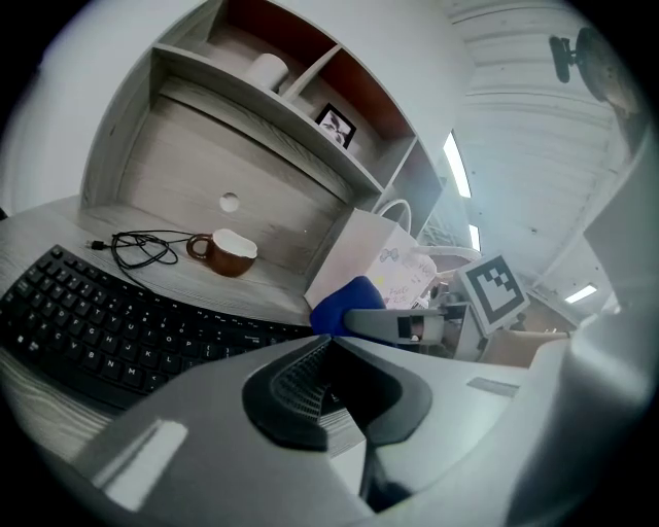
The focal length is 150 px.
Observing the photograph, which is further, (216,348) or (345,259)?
(345,259)

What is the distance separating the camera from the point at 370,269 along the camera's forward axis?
0.276 meters

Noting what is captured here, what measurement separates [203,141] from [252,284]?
0.364m

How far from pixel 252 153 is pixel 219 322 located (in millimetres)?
385

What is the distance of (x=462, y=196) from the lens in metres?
1.889

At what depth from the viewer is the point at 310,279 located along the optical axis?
491 mm

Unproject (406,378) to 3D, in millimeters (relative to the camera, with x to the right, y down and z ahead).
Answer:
(33, 49, 52)

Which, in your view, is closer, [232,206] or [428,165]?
[232,206]

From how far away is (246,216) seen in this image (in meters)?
0.384

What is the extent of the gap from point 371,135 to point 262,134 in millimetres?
340

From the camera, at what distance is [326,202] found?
0.464m

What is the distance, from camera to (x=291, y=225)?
453 millimetres

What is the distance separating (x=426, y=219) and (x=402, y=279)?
1.149 feet

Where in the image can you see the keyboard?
(93, 329)

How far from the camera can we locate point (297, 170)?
38.3cm

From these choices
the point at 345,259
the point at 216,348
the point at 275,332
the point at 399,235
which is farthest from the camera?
the point at 345,259

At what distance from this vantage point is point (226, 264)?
254 millimetres

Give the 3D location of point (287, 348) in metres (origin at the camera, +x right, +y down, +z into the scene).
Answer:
(-0.025, 0.052, 0.084)
